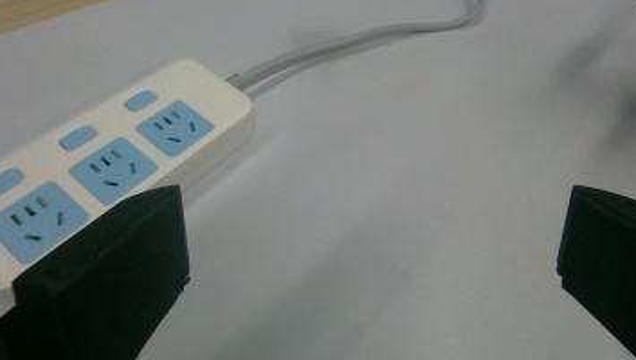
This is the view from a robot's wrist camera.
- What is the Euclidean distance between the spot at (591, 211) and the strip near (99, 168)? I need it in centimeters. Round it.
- around 23 cm
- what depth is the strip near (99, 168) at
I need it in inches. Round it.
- around 9 in
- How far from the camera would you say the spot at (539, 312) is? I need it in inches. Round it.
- around 9 in
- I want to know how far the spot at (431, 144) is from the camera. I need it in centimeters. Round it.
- around 29 cm
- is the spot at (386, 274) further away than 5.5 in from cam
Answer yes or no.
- yes
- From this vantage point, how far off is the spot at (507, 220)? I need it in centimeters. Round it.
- around 26 cm
